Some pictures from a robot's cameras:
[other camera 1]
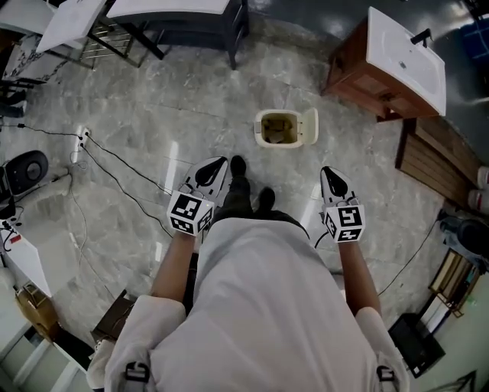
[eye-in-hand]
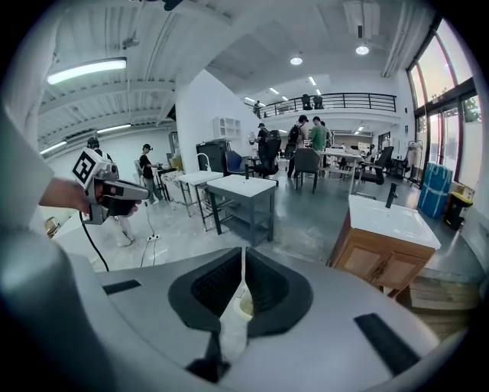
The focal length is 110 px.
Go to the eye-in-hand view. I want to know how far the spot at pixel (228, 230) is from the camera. 5.5 feet
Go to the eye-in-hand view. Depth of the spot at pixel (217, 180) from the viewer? 4.7 feet
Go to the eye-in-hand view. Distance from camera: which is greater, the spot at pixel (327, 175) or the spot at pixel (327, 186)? The spot at pixel (327, 175)
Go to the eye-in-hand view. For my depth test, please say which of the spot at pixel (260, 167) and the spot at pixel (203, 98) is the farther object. The spot at pixel (203, 98)
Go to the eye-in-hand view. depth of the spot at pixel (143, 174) 8.0 feet
